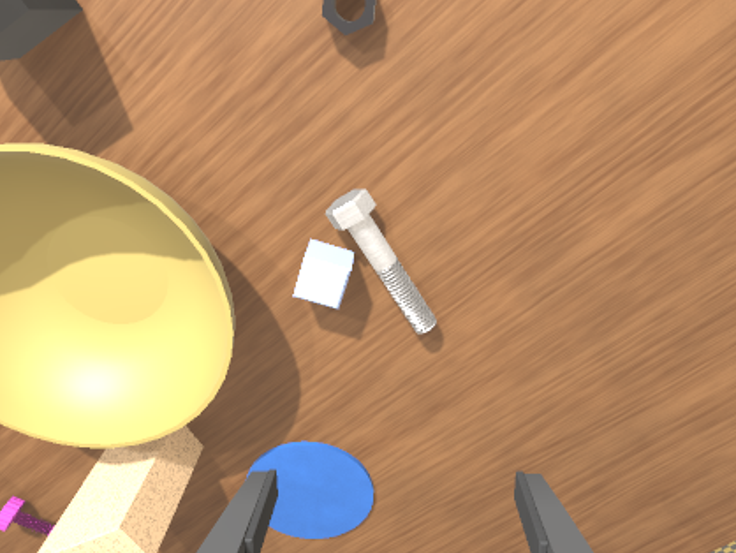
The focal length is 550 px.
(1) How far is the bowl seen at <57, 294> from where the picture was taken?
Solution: 366 millimeters
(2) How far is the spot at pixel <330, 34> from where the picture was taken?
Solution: 292 millimeters
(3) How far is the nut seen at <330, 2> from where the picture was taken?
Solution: 273 millimeters
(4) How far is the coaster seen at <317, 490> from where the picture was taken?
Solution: 434 millimeters
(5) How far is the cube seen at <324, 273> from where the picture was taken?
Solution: 323 millimeters
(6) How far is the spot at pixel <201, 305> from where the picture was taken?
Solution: 354 millimeters
